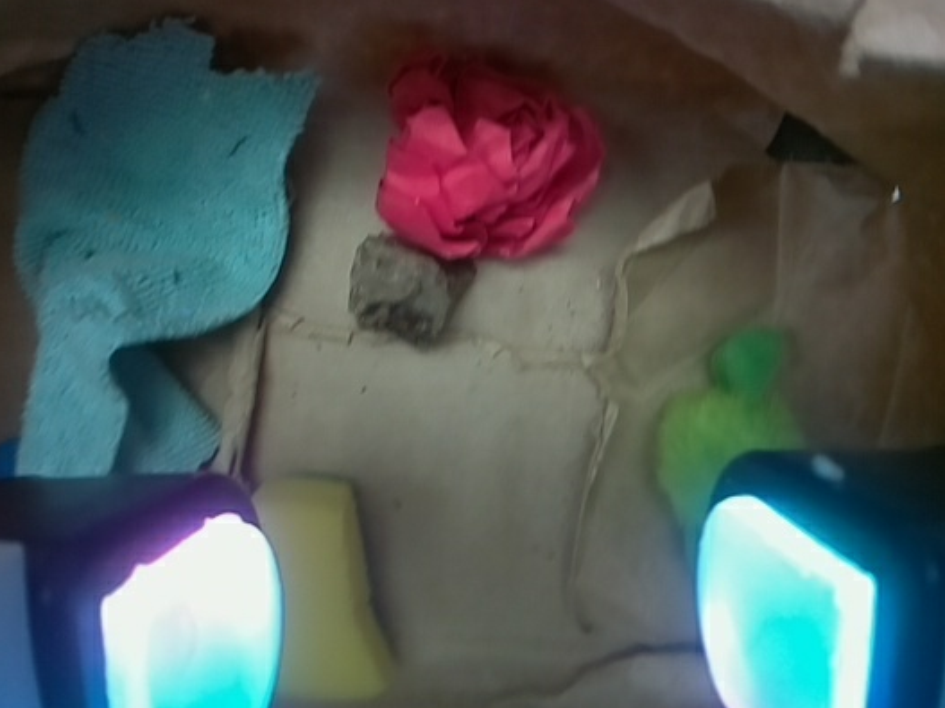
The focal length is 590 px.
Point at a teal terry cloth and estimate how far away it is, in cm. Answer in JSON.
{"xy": [155, 203], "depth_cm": 16.7}
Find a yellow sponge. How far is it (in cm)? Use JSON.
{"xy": [338, 660], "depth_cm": 15.9}
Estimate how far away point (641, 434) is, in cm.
18.4
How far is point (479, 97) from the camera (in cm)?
15.6
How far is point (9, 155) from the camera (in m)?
0.178
